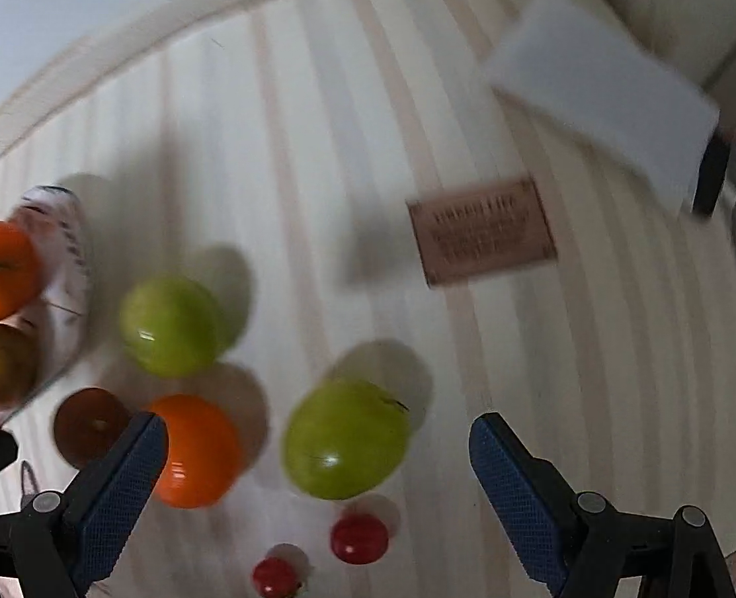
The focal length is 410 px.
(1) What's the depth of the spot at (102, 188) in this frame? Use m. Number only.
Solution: 0.256
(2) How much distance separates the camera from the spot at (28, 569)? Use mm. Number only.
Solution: 40
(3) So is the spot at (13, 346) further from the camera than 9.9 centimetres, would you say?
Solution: Yes.
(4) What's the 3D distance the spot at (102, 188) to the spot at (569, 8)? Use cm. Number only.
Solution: 36.1
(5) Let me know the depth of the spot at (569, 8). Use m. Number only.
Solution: 0.194
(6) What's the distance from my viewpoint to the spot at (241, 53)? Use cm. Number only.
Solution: 24.9
